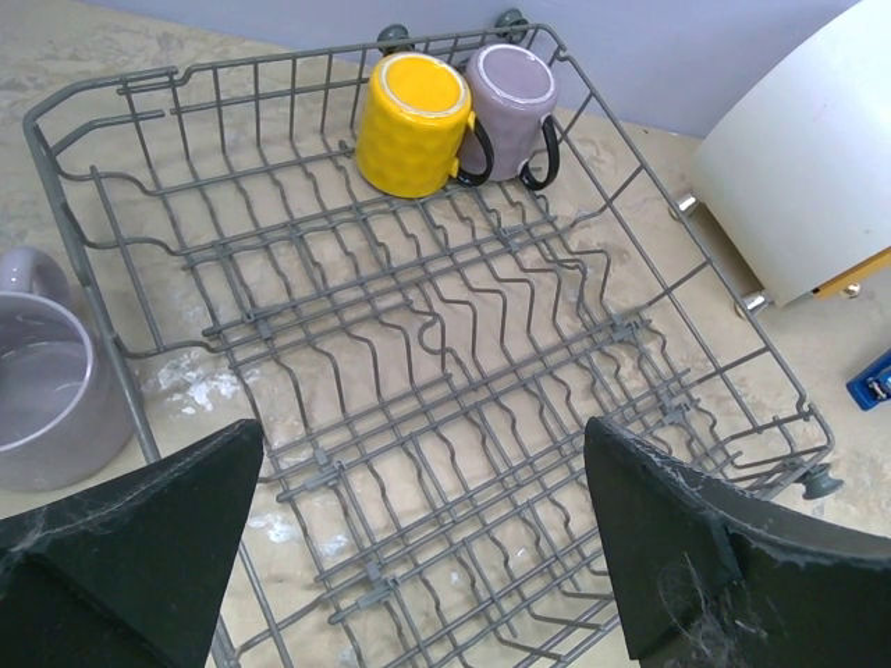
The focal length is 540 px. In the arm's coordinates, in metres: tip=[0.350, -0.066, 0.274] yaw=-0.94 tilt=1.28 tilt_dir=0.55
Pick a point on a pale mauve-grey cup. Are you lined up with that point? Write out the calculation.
Pale mauve-grey cup: pixel (42, 383)
Where the gripper would land, going straight down: (335, 528)
Gap right in the image ≈ -0.199 m
Gap up in the image ≈ 0.085 m
Image right, in the arm's axes = (cos(yaw), sin(yaw)) = (cos(-0.94), sin(-0.94)) = (0.590, -0.808)
Image up, in the arm's axes = (-sin(yaw), cos(yaw)) = (0.808, 0.590)
Move = gap right × image right + gap up × image up = -0.199 × (0.590, -0.808) + 0.085 × (0.808, 0.590) = (-0.049, 0.211) m
Goal = tip + move = (0.350, -0.066) + (-0.049, 0.211) = (0.301, 0.145) m
Length of the move = √((-0.049)² + 0.211²) = 0.217 m
Lined up (within 0.02 m)? 0.217 ≥ 0.02, so no
